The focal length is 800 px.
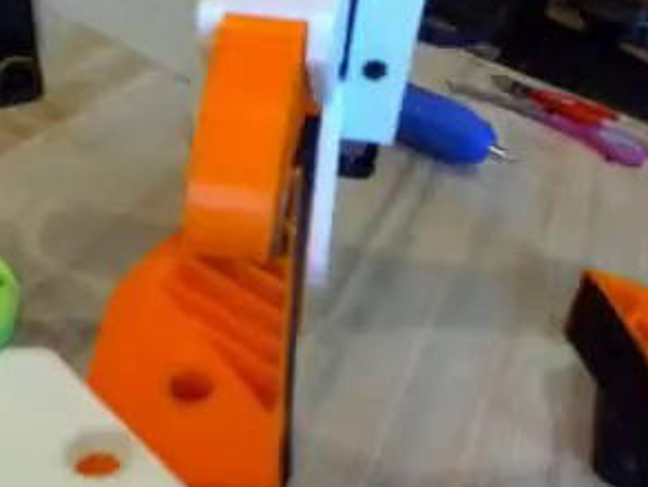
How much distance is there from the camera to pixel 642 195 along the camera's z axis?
0.764 metres

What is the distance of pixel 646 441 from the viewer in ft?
0.482

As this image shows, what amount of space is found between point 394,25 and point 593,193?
539 mm

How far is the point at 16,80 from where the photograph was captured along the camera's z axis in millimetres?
334

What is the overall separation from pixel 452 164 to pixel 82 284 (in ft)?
1.210

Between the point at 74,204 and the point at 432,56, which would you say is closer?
the point at 74,204

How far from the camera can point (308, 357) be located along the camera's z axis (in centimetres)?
43.0

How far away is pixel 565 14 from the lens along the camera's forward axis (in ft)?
6.611

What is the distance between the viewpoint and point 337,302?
480 mm

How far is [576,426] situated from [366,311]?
0.418 feet

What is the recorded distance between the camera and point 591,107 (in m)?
0.895

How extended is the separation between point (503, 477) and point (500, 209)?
28.4 cm

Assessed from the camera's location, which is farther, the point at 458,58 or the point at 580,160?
the point at 458,58

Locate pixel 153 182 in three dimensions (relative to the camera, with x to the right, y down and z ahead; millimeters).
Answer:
(-112, -40, 518)

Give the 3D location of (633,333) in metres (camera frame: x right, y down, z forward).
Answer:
(0.055, 0.016, 0.155)

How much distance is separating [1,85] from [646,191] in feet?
2.024

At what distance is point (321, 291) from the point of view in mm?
483

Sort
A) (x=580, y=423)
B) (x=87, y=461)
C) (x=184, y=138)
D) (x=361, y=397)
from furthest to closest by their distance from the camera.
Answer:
(x=184, y=138), (x=580, y=423), (x=361, y=397), (x=87, y=461)

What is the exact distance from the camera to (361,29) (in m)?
0.238

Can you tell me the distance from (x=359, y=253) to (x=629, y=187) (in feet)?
1.152

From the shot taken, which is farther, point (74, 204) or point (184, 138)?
point (184, 138)

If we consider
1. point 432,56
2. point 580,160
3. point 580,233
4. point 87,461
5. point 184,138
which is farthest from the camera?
point 432,56

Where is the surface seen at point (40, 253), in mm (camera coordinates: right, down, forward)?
(-154, 5, 422)
